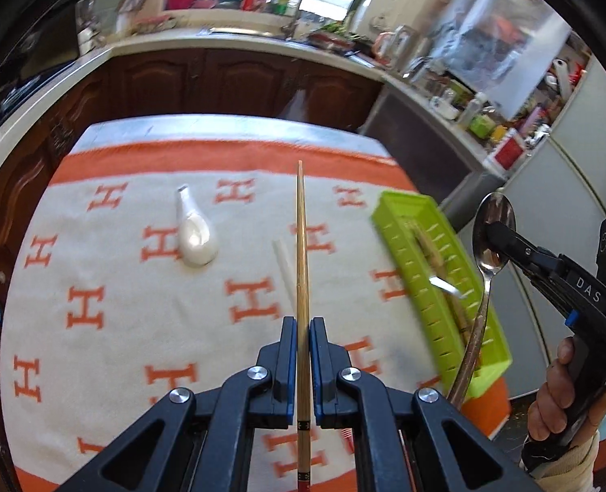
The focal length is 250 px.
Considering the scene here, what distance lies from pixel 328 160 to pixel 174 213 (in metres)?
0.277

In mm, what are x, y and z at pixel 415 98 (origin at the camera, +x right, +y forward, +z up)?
(414, 737, 552)

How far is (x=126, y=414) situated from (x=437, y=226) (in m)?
0.467

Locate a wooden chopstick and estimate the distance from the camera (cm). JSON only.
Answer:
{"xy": [301, 248], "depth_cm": 15.2}

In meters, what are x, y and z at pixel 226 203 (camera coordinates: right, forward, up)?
(-0.093, 0.293, 0.053)

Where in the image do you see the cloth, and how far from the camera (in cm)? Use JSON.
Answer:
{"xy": [109, 353], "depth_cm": 15.4}

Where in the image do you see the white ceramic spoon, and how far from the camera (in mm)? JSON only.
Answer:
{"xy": [196, 239], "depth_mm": 236}

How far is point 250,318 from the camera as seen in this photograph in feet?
0.723

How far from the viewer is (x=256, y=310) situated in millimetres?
227

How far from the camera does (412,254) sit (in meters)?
0.288

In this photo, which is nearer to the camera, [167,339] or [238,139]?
[167,339]

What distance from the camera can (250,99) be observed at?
33.27 inches

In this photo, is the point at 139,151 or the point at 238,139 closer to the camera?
the point at 139,151

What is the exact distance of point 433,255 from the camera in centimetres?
32.2

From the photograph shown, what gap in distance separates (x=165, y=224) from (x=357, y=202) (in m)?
0.270

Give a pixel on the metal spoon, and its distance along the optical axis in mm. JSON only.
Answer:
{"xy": [490, 248], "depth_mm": 148}

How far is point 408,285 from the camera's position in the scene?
30.1cm

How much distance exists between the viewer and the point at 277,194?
0.328 metres

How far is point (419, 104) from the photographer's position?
0.709 m

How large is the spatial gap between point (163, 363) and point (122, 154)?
1.028 feet

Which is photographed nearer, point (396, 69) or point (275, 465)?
point (275, 465)

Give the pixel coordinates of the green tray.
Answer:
[441,280]
